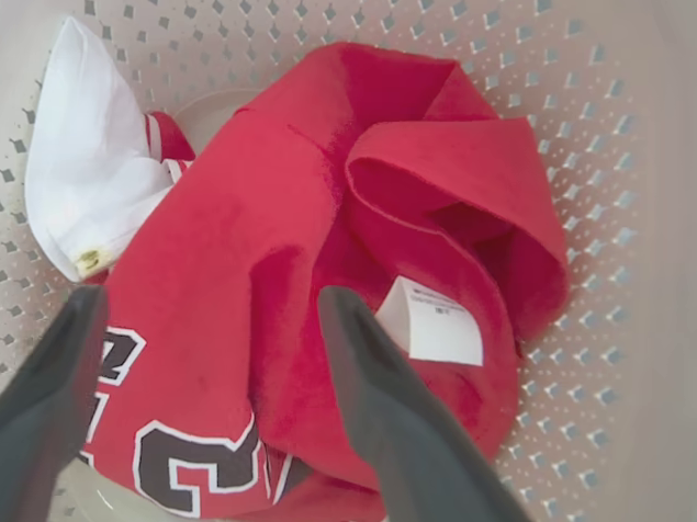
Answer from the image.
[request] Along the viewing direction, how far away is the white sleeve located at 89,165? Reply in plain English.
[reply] The camera is separated from the white sleeve located at 89,165 by 0.192 metres.
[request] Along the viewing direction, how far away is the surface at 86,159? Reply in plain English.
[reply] The camera is separated from the surface at 86,159 by 0.192 metres.
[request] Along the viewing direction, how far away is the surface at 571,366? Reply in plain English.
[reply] The camera is separated from the surface at 571,366 by 0.189 metres.
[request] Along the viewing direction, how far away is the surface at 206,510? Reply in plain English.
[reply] The camera is separated from the surface at 206,510 by 0.188 metres.
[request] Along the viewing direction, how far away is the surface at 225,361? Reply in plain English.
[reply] The camera is separated from the surface at 225,361 by 0.176 metres.
